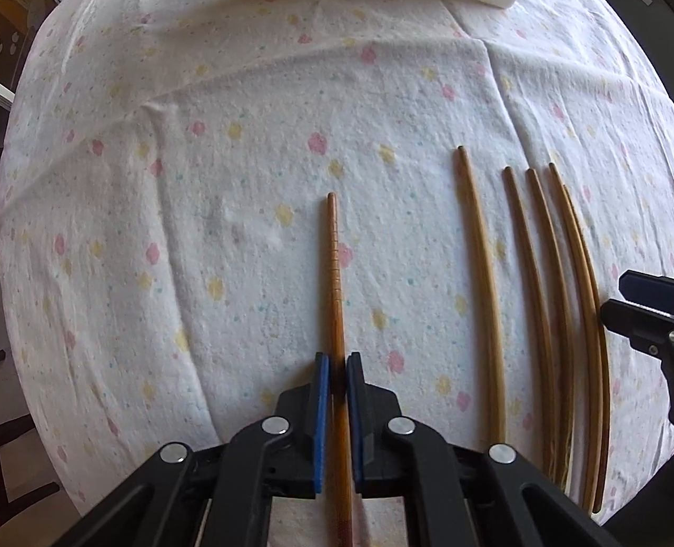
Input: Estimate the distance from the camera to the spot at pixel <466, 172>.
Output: 135 mm
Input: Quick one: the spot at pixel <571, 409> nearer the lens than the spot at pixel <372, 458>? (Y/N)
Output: N
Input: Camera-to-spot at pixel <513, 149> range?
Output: 138 mm
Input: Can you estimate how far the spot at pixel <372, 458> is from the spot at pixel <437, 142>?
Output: 131 mm
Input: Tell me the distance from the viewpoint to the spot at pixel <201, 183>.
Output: 131 mm
